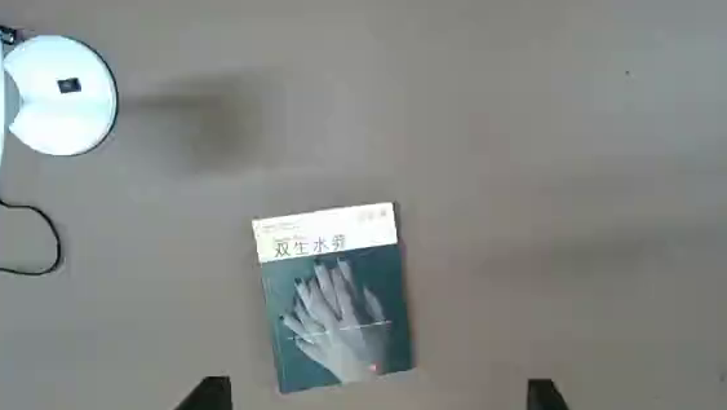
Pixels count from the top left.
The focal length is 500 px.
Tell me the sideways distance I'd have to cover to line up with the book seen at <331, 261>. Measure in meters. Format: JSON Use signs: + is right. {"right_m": -0.091}
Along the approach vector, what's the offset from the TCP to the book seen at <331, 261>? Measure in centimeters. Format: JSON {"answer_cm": 43.3}
